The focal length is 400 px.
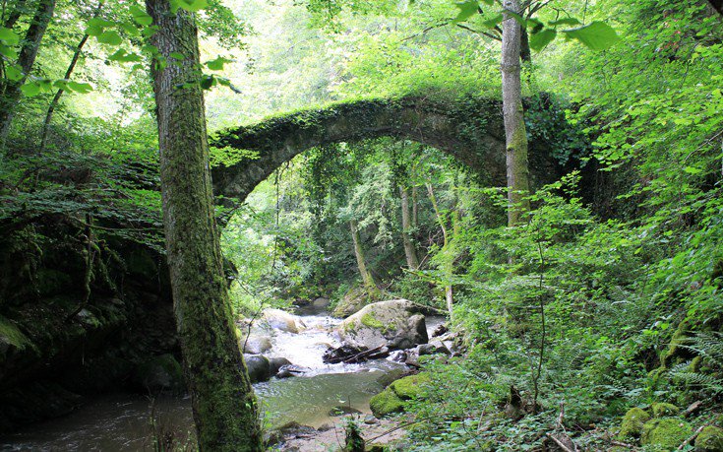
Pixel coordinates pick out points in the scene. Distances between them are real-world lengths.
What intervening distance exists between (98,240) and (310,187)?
4.56 m

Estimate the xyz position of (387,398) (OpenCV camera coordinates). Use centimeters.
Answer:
(36, 240, 552)

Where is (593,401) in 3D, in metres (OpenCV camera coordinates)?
(1.59, 1.20, 2.71)

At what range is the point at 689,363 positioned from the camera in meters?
2.71

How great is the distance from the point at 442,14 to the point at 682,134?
18.0 feet

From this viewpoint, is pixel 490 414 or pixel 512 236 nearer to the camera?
pixel 490 414

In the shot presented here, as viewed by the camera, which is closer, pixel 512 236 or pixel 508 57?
pixel 512 236

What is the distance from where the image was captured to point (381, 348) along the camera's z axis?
9.23m

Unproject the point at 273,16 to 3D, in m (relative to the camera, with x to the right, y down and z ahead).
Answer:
(-4.44, -10.63, 20.09)

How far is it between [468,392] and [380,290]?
11.9m

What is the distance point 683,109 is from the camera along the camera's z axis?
305 centimetres

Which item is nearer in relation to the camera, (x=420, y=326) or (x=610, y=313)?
(x=610, y=313)

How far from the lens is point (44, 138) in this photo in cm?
548

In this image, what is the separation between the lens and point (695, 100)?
312 cm

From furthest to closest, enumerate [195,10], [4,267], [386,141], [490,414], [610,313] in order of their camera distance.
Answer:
[386,141] → [4,267] → [610,313] → [490,414] → [195,10]

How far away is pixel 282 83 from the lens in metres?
19.5

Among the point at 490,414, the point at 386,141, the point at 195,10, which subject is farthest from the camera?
the point at 386,141

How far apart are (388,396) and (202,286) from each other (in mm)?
3948

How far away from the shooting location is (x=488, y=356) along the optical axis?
411 cm

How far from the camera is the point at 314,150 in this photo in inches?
354

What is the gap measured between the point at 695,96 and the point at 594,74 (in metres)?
2.14

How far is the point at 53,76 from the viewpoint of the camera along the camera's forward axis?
8.16 meters

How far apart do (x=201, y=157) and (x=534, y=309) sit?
11.7ft
